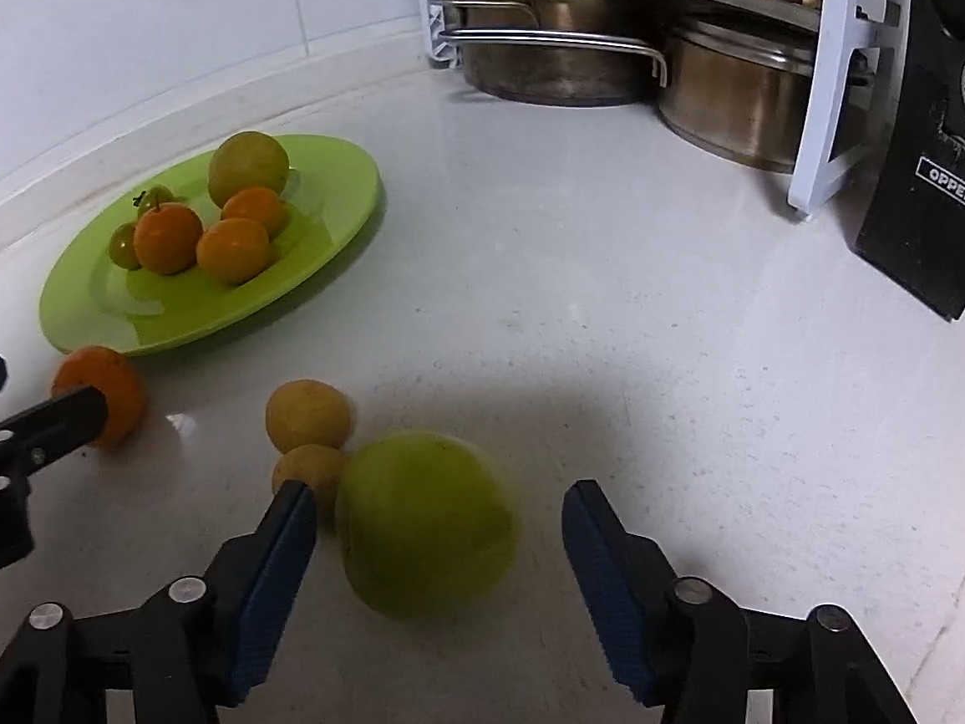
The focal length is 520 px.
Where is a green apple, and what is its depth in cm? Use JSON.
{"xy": [424, 520], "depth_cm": 10.9}
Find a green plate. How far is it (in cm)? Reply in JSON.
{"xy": [95, 301], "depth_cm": 24.5}
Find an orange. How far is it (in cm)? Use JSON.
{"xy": [95, 365], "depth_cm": 16.9}
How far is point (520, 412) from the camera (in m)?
0.179
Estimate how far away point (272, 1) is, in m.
0.378
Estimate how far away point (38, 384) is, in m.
0.217
